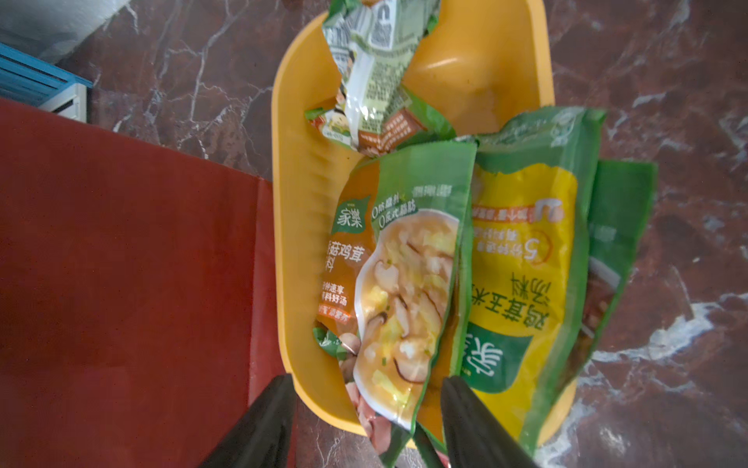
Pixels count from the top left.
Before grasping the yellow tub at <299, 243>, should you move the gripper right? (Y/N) N
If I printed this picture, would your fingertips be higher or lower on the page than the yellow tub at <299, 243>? lower
